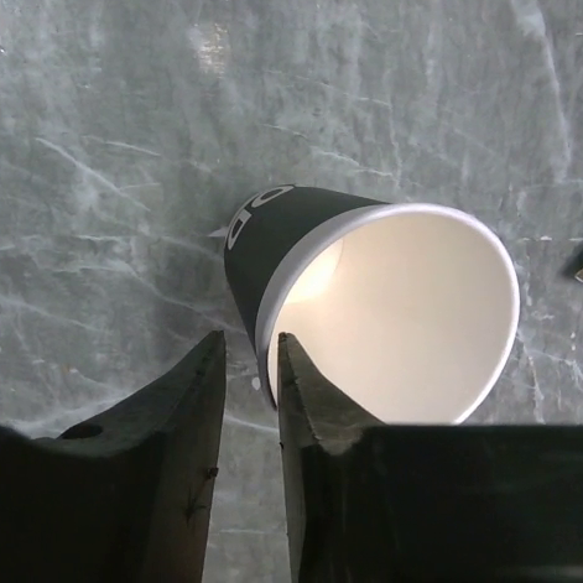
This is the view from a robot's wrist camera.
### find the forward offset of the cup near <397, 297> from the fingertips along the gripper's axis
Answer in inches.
I'd say 1.5 inches.

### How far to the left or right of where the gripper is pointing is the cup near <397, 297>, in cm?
Looks like 5.7 centimeters right.

